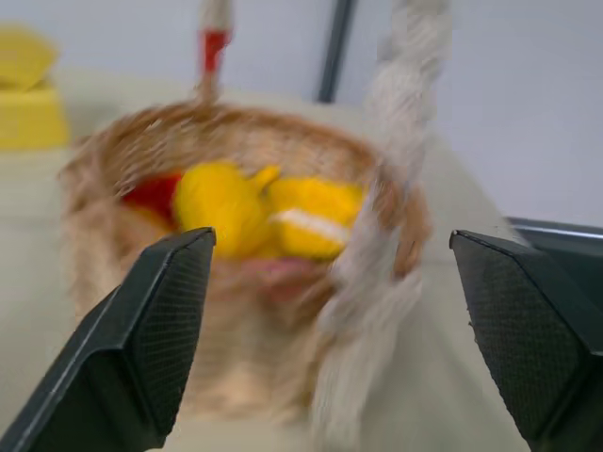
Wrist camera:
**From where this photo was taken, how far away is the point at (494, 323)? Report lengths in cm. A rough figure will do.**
8 cm

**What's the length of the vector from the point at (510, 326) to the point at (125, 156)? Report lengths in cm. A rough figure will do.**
24 cm

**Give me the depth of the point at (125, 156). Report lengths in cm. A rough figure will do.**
24 cm

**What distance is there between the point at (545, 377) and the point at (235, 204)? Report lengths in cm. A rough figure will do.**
19 cm

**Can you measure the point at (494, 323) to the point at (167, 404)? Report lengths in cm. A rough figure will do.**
7 cm

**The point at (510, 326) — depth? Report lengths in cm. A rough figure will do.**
7 cm

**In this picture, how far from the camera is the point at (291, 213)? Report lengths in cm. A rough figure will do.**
26 cm

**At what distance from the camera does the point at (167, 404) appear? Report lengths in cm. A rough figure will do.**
7 cm

